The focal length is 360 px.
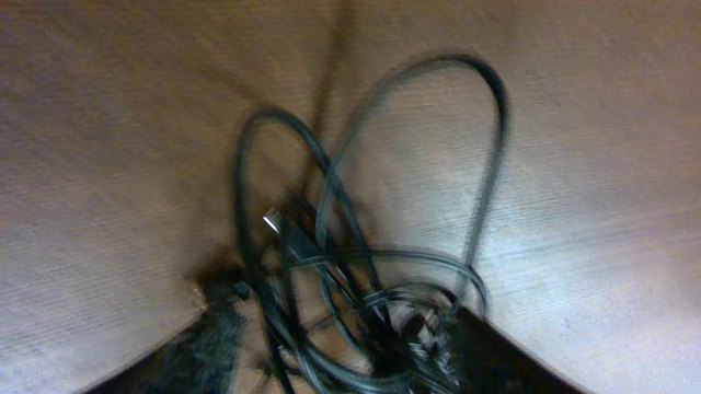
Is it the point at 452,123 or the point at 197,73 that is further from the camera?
the point at 452,123

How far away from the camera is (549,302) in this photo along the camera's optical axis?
204mm

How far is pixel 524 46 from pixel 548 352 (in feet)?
0.59

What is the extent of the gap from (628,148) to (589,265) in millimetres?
68

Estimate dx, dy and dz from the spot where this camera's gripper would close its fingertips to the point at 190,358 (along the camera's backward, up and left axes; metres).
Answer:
(0.030, 0.004, 0.029)

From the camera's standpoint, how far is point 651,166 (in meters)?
0.19

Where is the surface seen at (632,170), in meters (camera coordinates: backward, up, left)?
(-0.190, 0.015, -0.152)

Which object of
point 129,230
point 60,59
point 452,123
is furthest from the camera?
point 452,123

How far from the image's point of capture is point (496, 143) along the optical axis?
0.526ft

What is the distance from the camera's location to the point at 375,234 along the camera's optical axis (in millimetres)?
157

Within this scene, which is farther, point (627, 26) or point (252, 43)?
point (627, 26)

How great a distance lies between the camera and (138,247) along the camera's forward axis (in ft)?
0.43

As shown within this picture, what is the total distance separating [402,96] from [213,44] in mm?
71

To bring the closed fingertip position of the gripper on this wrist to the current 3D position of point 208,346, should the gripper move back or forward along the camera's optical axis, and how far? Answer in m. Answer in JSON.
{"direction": "back", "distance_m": 0.022}

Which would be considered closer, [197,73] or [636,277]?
[197,73]

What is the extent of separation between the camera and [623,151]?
18.4cm

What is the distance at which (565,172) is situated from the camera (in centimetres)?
17.7

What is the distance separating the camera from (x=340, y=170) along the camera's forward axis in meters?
0.14

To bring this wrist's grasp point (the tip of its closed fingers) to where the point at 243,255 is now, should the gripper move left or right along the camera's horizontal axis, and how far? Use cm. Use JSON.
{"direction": "left", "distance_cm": 4.2}

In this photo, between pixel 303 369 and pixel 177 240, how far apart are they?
0.08m

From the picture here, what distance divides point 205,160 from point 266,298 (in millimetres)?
61

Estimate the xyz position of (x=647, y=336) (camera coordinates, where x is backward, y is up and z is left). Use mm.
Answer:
(-243, -96, -205)

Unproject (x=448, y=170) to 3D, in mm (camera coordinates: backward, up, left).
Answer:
(-157, 12, -43)

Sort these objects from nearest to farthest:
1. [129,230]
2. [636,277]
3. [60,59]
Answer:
1. [60,59]
2. [129,230]
3. [636,277]

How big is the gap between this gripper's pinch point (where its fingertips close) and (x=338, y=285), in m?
0.06

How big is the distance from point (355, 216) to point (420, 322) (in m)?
0.07

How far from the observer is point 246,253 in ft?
0.47
